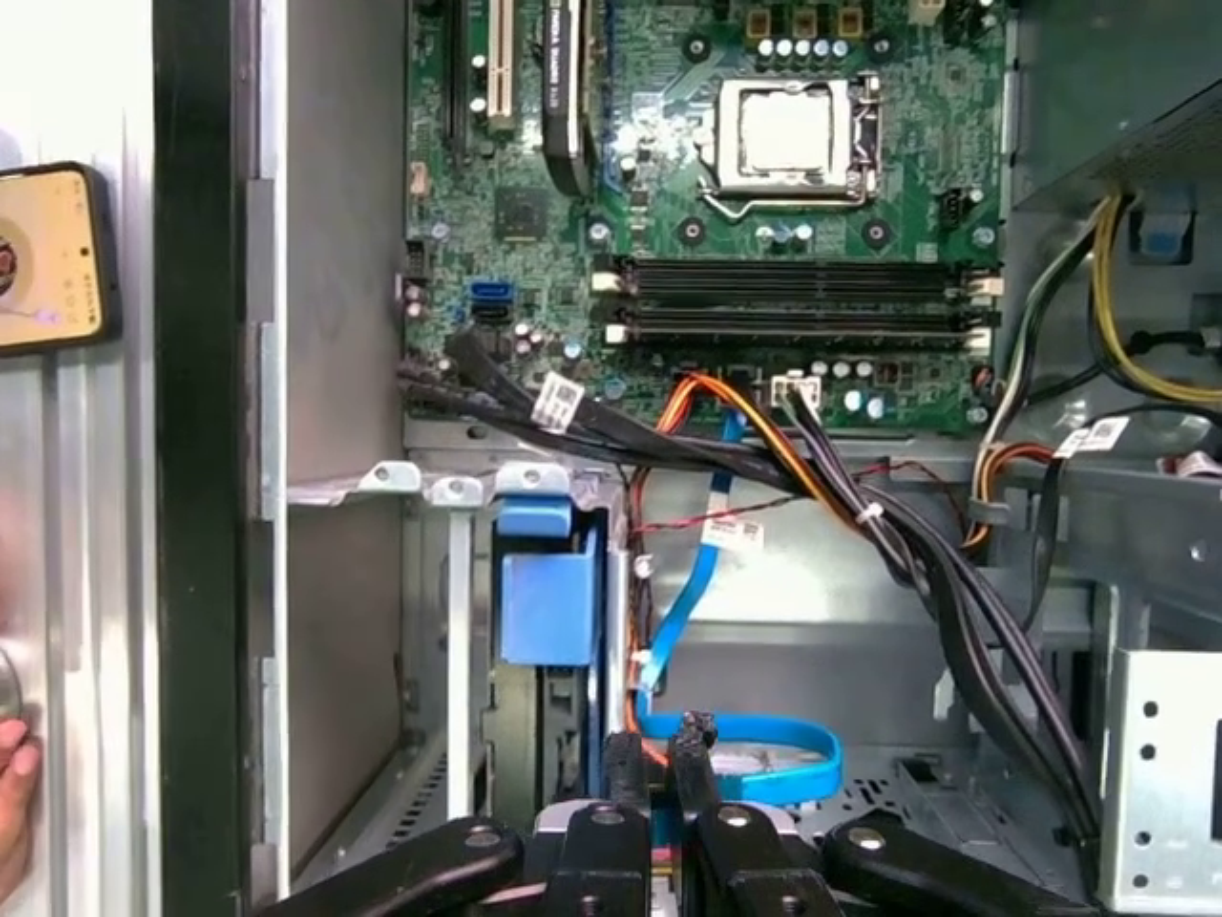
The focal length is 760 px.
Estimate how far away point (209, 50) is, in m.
0.160
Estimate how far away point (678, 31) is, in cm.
30.8
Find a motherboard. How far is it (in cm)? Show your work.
Location: (745, 191)
Edge pixels: (407, 207), (1002, 218)
Size in the image = √((1002 - 407)² + (218 - 207)²) = 595 px
Physical size ≈ 24.4 cm
Depth = focal length · physical size / size in the image = 760 · 24.4 / 595 = 31.2 cm
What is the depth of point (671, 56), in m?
0.309
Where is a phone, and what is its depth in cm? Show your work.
Location: (58, 230)
Edge pixels: (60, 163), (60, 346)
Size in the image = 346 - 163 = 183 px
Physical size ≈ 8.0 cm
Depth = focal length · physical size / size in the image = 760 · 8.0 / 183 = 33.2 cm
